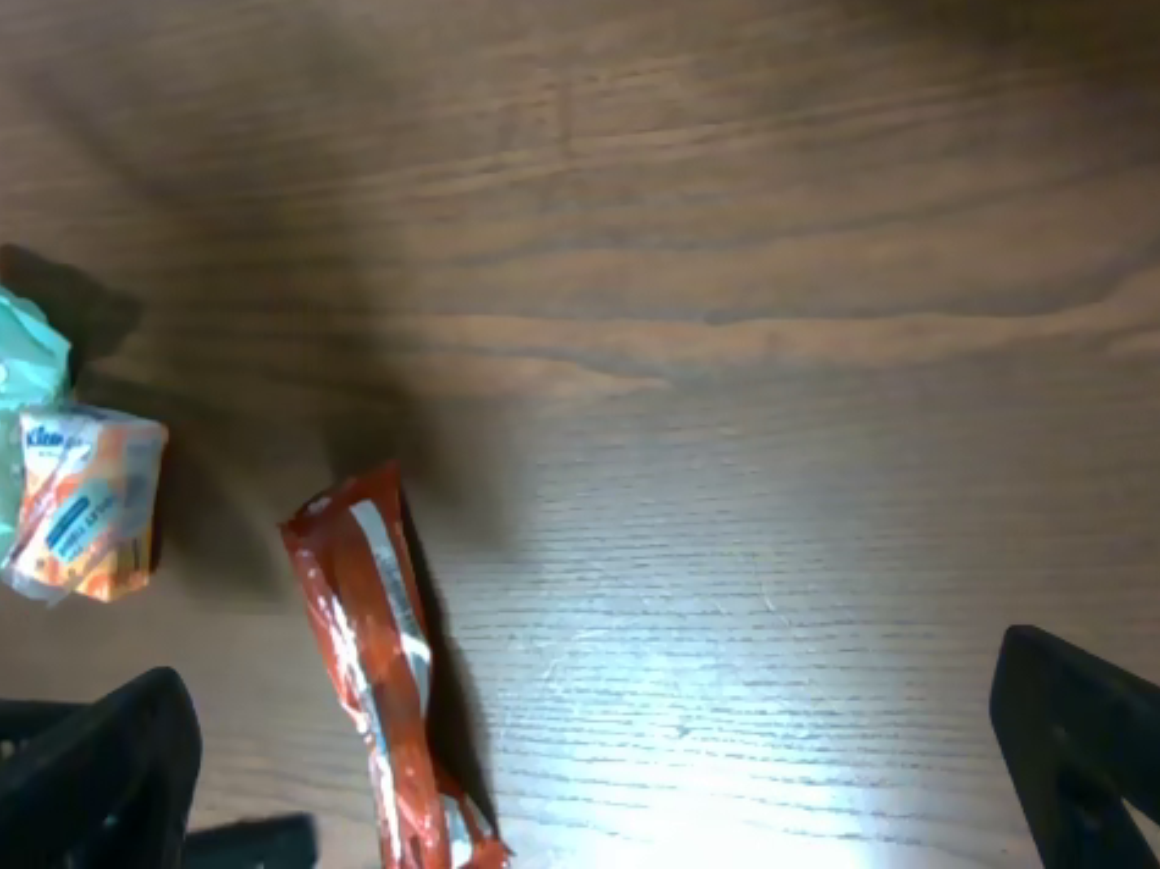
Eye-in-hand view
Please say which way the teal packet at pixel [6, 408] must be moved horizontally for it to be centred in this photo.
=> Right.
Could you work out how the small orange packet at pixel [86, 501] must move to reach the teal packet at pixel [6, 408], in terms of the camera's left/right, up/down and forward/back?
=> Left 3.3 cm, up 3.7 cm, forward 0.1 cm.
